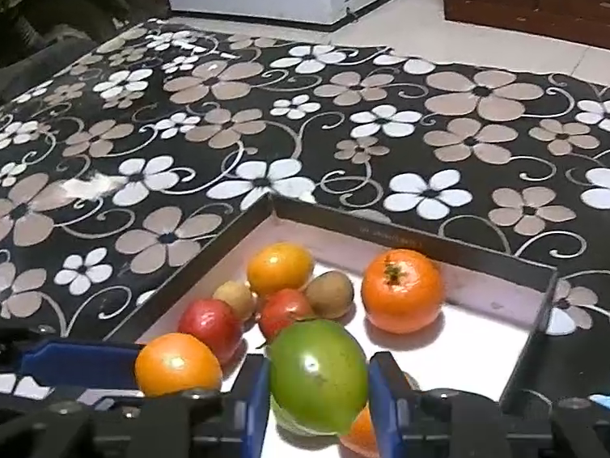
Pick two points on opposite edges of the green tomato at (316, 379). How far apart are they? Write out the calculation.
Real span ≈ 3.0 cm
Edges: (316, 318), (316, 436)
Span in the image = 436 − 318 = 118 px
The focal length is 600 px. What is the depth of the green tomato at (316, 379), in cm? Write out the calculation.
Depth = focal length × real span ÷ span in the image = 600 × 3.0 ÷ 118 = 15.3 cm
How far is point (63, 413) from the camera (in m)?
0.09
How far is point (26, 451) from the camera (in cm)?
8.0
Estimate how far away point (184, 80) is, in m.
0.62
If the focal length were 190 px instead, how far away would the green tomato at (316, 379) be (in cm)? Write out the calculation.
Depth = focal length × real span ÷ span in the image = 190 × 3.0 ÷ 118 = 4.8 cm
